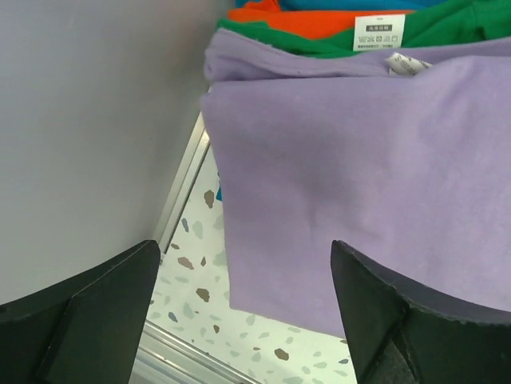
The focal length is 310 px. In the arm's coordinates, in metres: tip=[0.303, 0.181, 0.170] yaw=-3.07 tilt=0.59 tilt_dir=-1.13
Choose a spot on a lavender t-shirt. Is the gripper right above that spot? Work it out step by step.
Lavender t-shirt: pixel (359, 184)
Spot straight below the gripper: (274, 195)
Offset right in the picture ≈ 0.058 m
Offset up in the picture ≈ 0.014 m
Picture right, in the arm's axes = (cos(yaw), sin(yaw)) = (cos(-3.07), sin(-3.07)) = (-0.997, -0.072)
Picture up, in the arm's axes = (-sin(yaw), cos(yaw)) = (0.072, -0.997)
Move = offset right × picture right + offset up × picture up = 0.058 × (-0.997, -0.072) + 0.014 × (0.072, -0.997) = (-0.057, -0.018) m
Goal = tip + move = (0.303, 0.181) + (-0.057, -0.018) = (0.246, 0.163) m
Distance to move = √((-0.057)² + (-0.018)²) = 0.060 m
Lined up (within 0.02 m)? 0.060 ≥ 0.02, so no
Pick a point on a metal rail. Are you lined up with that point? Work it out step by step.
Metal rail: pixel (180, 193)
Spot straight below the gripper: (274, 195)
Offset right in the picture ≈ -0.114 m
Offset up in the picture ≈ -0.029 m
Picture right, in the arm's axes = (cos(yaw), sin(yaw)) = (cos(-3.07), sin(-3.07)) = (-0.997, -0.072)
Picture up, in the arm's axes = (-sin(yaw), cos(yaw)) = (0.072, -0.997)
Move = offset right × picture right + offset up × picture up = -0.114 × (-0.997, -0.072) + (-0.029) × (0.072, -0.997) = (0.112, 0.037) m
Goal = tip + move = (0.303, 0.181) + (0.112, 0.037) = (0.415, 0.218) m
Distance to move = √(0.112² + 0.037²) = 0.118 m
Lined up (within 0.02 m)? 0.118 ≥ 0.02, so no
